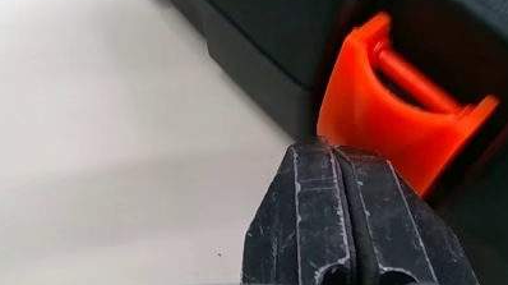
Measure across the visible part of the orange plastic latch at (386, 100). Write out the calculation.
Actual size: about 2.7 cm
Edges: (336, 62), (457, 154)
Size in the image = sqrt((457 - 336)^2 + (154 - 62)^2) = 152 px
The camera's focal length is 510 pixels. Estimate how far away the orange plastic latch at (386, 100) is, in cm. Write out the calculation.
Depth = focal length * actual size / size in the image = 510 * 2.7 / 152 = 9.1 cm
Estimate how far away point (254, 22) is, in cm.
11.1
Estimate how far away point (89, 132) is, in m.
0.127
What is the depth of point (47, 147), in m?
0.122
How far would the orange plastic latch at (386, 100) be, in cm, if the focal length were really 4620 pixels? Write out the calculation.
Depth = focal length * actual size / size in the image = 4620 * 2.7 / 152 = 82.1 cm
